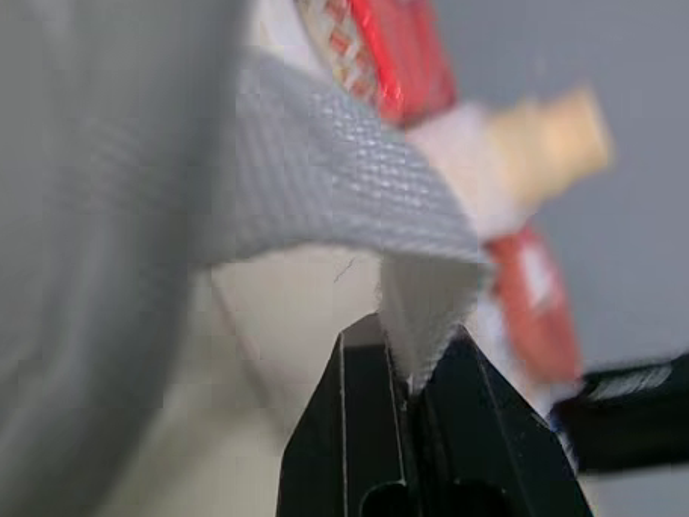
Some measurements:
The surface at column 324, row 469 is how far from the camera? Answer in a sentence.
The distance from the camera to the surface at column 324, row 469 is 0.063 m.

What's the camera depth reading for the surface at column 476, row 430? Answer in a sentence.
The distance from the camera to the surface at column 476, row 430 is 0.066 m.

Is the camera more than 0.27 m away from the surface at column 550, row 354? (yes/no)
Yes.

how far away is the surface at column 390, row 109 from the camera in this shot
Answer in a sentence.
Measured from the camera, the surface at column 390, row 109 is 0.331 m away.

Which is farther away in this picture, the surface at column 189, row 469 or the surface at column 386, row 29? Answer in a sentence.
Of the two, the surface at column 189, row 469 and the surface at column 386, row 29, the farther is the surface at column 386, row 29.

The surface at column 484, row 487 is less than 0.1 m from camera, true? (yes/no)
Yes.

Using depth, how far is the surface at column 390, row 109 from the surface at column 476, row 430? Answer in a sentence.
The real-world distance between the surface at column 390, row 109 and the surface at column 476, row 430 is approximately 0.284 m.

